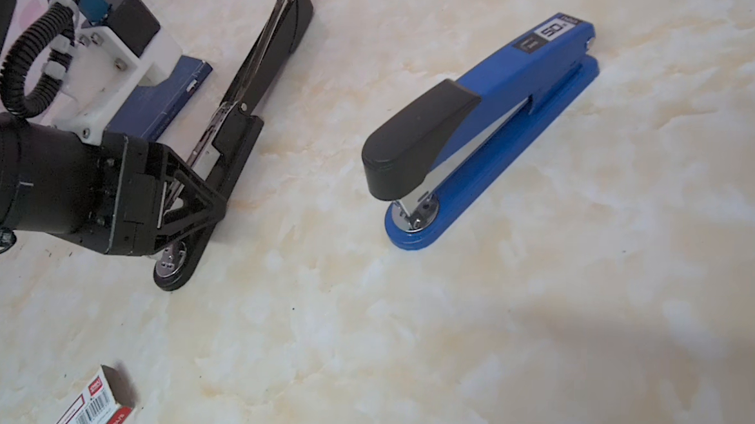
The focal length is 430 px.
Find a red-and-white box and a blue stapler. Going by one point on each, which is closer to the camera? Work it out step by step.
Red-and-white box: pixel (96, 414), depth ≈ 28.3 cm
Blue stapler: pixel (452, 140), depth ≈ 21.8 cm
Depths: 21.8 < 28.3
Closer: blue stapler
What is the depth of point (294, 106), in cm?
36.8
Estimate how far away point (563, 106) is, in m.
0.250
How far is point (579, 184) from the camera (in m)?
0.229
